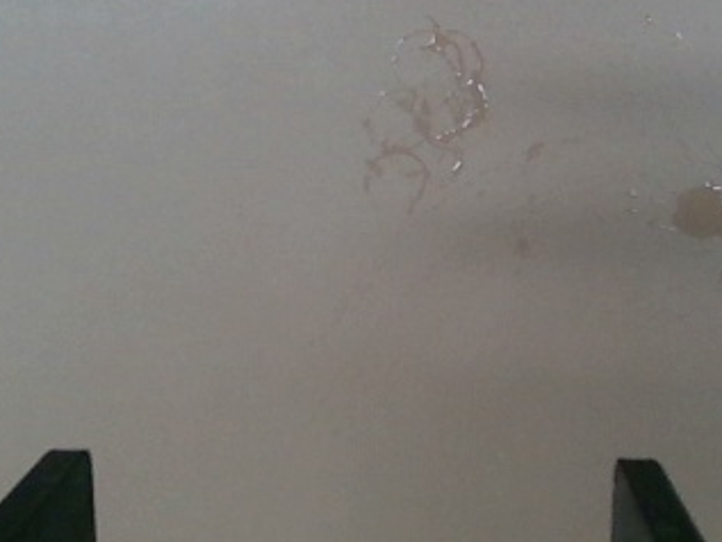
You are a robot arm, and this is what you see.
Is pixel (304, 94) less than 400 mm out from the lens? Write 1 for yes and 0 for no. 0
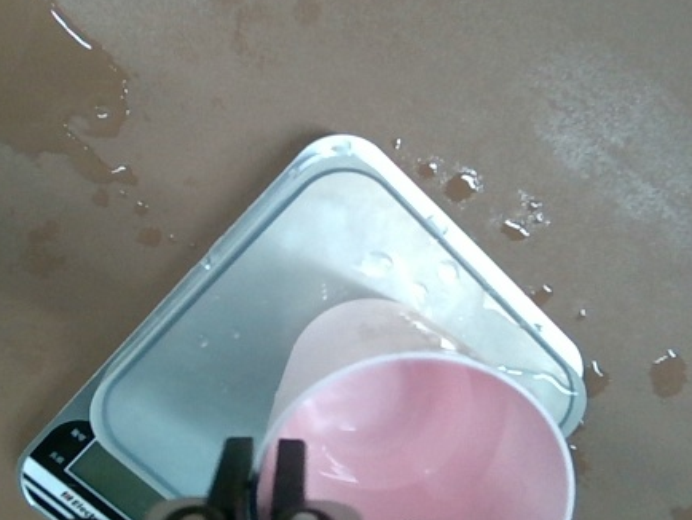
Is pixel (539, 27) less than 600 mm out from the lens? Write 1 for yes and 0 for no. 1
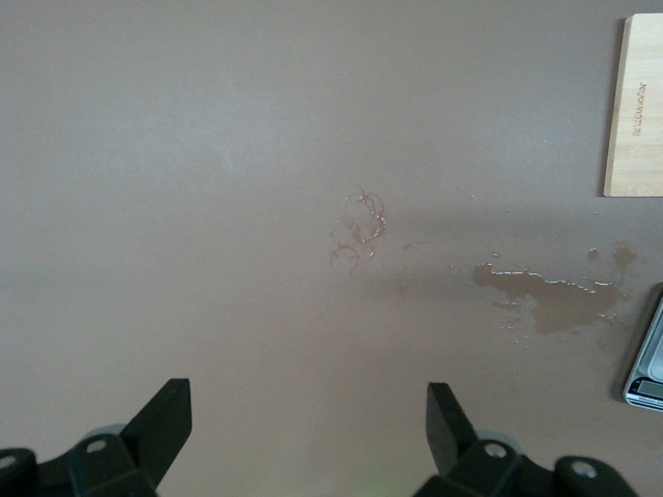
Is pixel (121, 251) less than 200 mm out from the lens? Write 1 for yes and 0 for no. 0
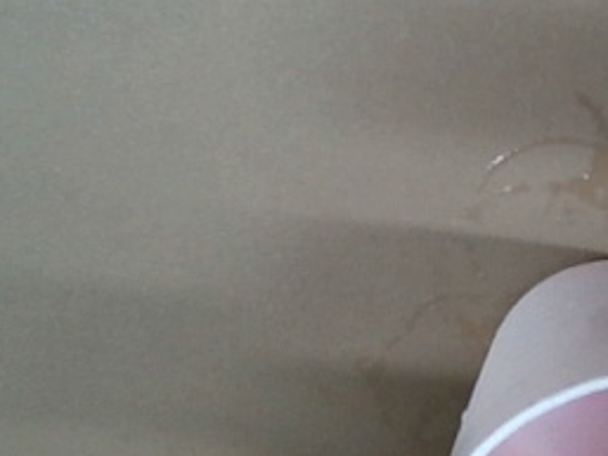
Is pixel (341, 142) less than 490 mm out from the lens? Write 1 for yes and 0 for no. 1
